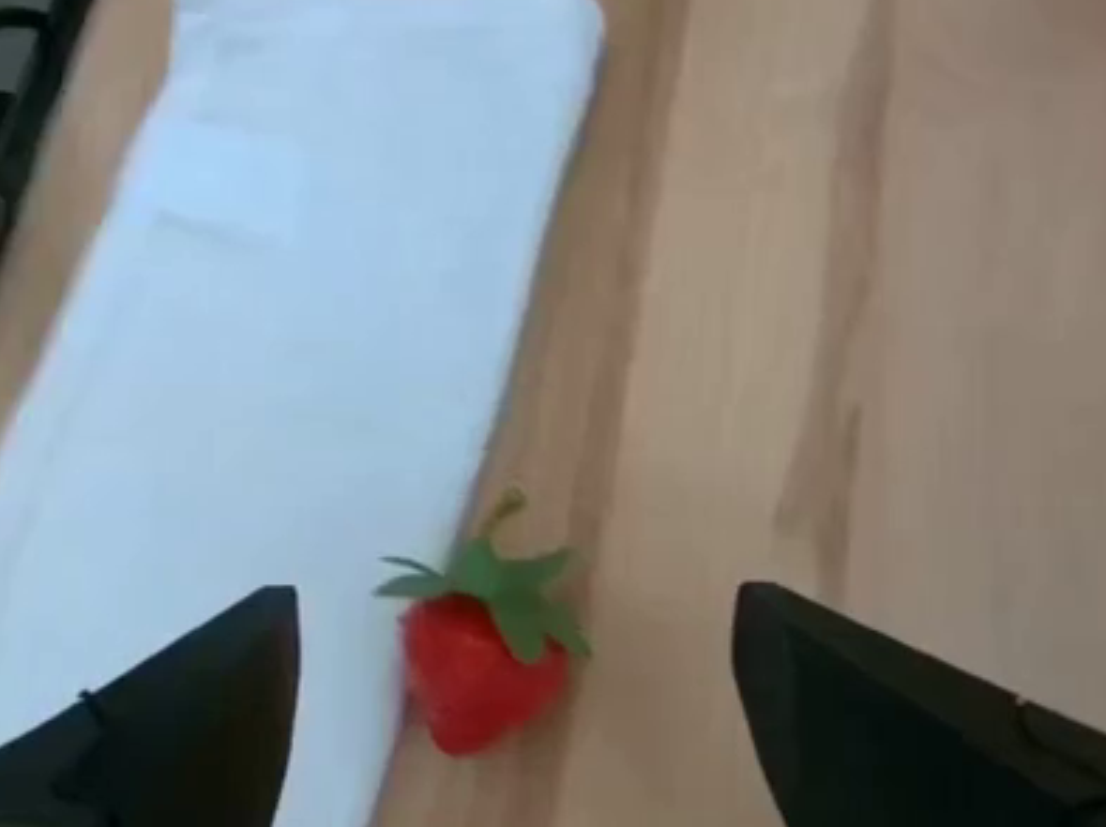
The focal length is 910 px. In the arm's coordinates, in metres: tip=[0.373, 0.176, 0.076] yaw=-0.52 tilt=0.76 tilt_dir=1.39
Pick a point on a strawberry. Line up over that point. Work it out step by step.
Strawberry: at (482, 648)
Spot straight below the gripper: (605, 692)
Error right in the image ≈ -0.018 m
Error up in the image ≈ 0.006 m
Image right, in the arm's axes = (cos(yaw), sin(yaw)) = (cos(-0.52), sin(-0.52)) = (0.868, -0.497)
Image up, in the arm's axes = (-sin(yaw), cos(yaw)) = (0.497, 0.868)
Move = error right * image right + error up * image up = -0.018 * (0.868, -0.497) + 0.006 * (0.497, 0.868) = (-0.013, 0.014) m
Target = tip + move = (0.373, 0.176) + (-0.013, 0.014) = (0.360, 0.190) m
Length of the move = sqrt((-0.013)^2 + 0.014^2) = 0.019 m
Lined up before the move (within 0.02 m)? 0.019 < 0.02, so yes
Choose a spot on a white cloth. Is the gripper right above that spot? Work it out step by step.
White cloth: at (260, 322)
Spot straight below the gripper: (605, 692)
Error right in the image ≈ -0.077 m
Error up in the image ≈ 0.090 m
Image right, in the arm's axes = (cos(yaw), sin(yaw)) = (cos(-0.52), sin(-0.52)) = (0.868, -0.497)
Image up, in the arm's axes = (-sin(yaw), cos(yaw)) = (0.497, 0.868)
Move = error right * image right + error up * image up = -0.077 * (0.868, -0.497) + 0.090 * (0.497, 0.868) = (-0.022, 0.116) m
Target = tip + move = (0.373, 0.176) + (-0.022, 0.116) = (0.351, 0.292) m
Length of the move = sqrt((-0.022)^2 + 0.116^2) = 0.118 m
Lined up (within 0.02 m)? 0.118 >= 0.02, so no
